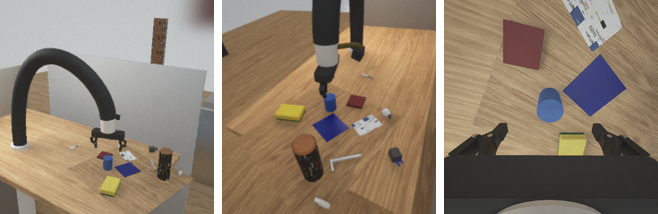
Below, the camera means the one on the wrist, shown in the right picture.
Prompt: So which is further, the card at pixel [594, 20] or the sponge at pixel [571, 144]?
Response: Of the card at pixel [594, 20] and the sponge at pixel [571, 144], the more remote from the camera is the sponge.

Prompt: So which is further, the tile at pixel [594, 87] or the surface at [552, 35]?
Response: Of the tile at pixel [594, 87] and the surface at [552, 35], the more remote from the camera is the tile at pixel [594, 87].

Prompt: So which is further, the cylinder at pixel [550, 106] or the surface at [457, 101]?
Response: Of the cylinder at pixel [550, 106] and the surface at [457, 101], the more remote from the camera is the surface at [457, 101].

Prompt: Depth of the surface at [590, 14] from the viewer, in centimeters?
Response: Measured from the camera, the surface at [590, 14] is 15.9 cm away.

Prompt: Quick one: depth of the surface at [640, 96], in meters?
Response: The distance from the camera to the surface at [640, 96] is 0.225 m.

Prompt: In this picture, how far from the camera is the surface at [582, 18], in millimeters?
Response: The z-distance from the camera to the surface at [582, 18] is 161 mm.

